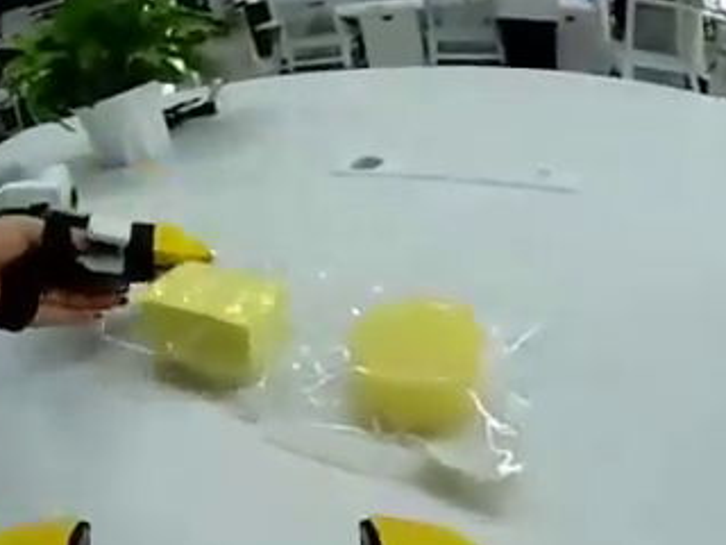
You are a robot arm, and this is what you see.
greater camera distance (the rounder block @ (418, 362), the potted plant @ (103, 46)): The potted plant.
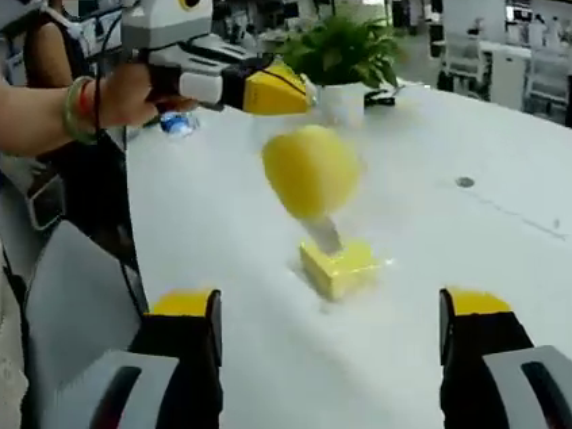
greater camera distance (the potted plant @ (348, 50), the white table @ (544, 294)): The potted plant.
